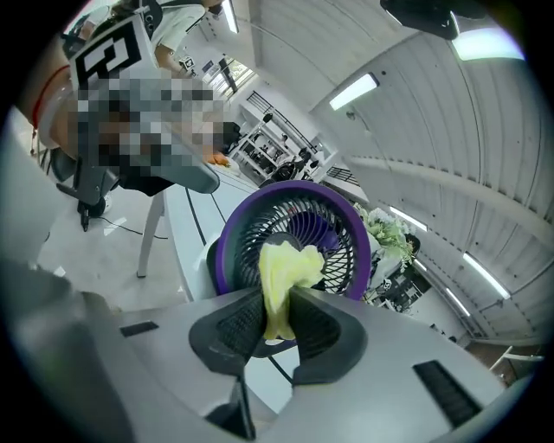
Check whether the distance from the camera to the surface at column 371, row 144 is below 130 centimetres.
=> nope
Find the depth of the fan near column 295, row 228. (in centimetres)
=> That's 14 centimetres.
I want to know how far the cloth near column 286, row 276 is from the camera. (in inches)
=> 4 inches, roughly.
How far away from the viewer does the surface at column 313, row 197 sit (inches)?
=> It's about 6 inches away.
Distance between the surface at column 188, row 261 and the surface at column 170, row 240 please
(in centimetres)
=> approx 5 centimetres
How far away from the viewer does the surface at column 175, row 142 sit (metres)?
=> The depth is 0.09 metres.
